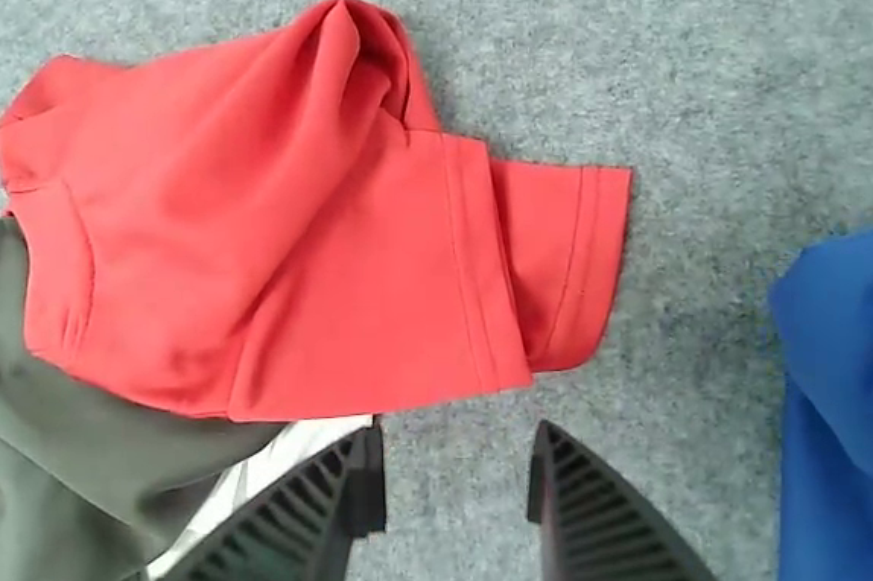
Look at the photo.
Question: how long is the red cloth shirt near (265, 239)
Answer: 21.1cm.

Question: Would a 24cm slot accommodate the red cloth shirt near (265, 239) widthwise?
Answer: Yes.

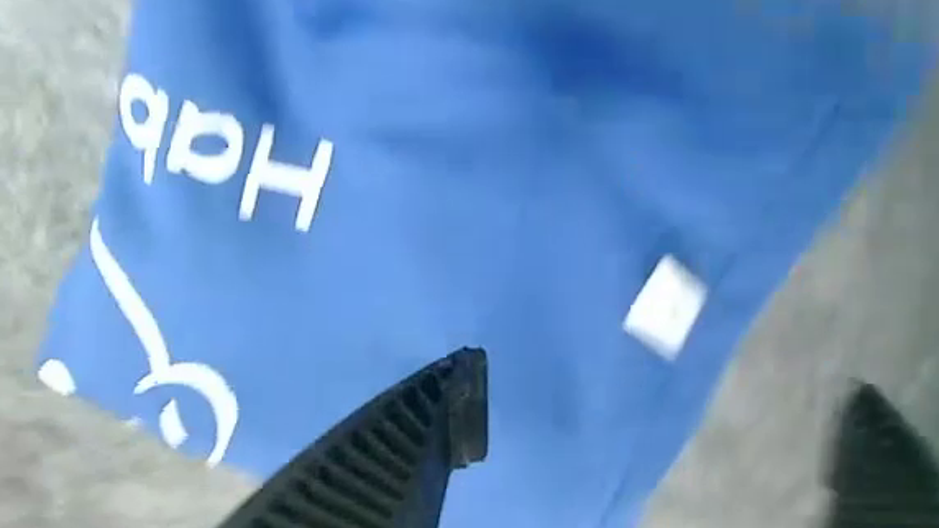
Question: how long is the small white label near (668, 302)
Answer: 2.3cm.

Question: Would a 2.8cm slot accommodate the small white label near (668, 302) widthwise?
Answer: Yes.

